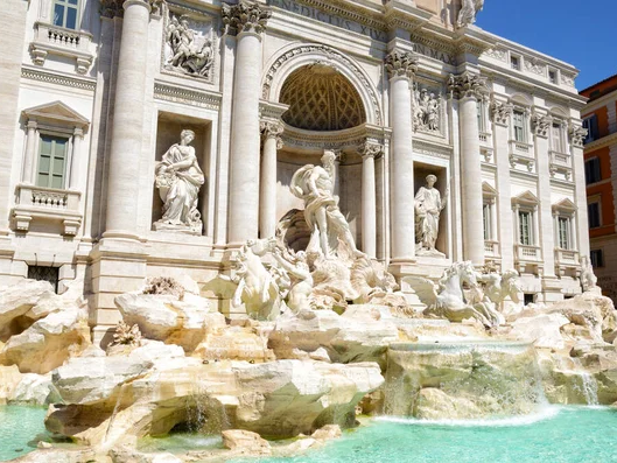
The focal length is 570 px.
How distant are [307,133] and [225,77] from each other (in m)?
4.24

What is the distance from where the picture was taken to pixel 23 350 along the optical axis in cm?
1135

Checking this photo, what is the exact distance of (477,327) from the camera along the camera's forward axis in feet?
45.5

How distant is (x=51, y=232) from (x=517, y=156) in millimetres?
18131

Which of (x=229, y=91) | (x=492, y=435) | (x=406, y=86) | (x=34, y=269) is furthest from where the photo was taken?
(x=406, y=86)

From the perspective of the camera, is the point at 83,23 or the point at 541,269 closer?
the point at 83,23

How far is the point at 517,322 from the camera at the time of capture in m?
15.5

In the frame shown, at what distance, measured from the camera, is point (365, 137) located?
19359 millimetres

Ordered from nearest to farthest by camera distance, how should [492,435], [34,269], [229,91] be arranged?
[492,435], [34,269], [229,91]

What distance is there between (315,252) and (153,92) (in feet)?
20.9

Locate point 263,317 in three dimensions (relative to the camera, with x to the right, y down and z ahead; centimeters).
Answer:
(-101, 192, 1257)

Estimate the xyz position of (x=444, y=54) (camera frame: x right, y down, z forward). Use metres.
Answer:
(5.21, -6.77, 21.79)

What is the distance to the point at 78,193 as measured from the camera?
14353 millimetres

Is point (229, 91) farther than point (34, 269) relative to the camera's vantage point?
Yes

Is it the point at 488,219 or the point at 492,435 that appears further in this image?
the point at 488,219

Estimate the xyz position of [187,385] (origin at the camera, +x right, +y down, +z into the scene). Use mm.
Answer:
(-1782, 2262, 8299)

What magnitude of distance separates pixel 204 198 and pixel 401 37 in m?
9.48

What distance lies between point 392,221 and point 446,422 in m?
10.0

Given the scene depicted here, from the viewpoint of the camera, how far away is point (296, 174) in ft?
58.3

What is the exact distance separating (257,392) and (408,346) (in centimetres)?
370

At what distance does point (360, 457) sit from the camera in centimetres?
756

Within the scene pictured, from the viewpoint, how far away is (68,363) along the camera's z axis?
8254 mm

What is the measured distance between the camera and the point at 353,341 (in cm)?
1073
